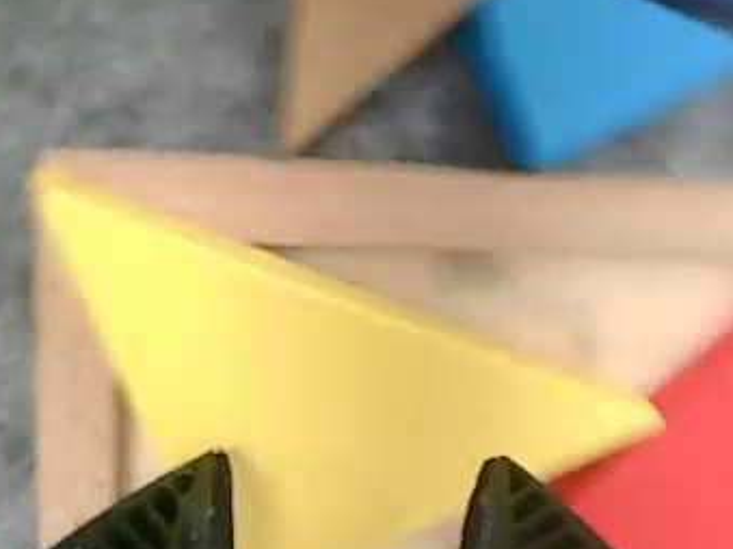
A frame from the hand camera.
the spot at pixel [641, 368] distance from viewpoint = 15.6 cm
sensor-to-spot at pixel [483, 338] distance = 14.2 cm
viewer distance to the spot at pixel [280, 500] = 13.5 cm
camera range to the spot at pixel [206, 154] = 12.2 cm
the spot at pixel [206, 154] → the spot at pixel [667, 372] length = 8.2 cm
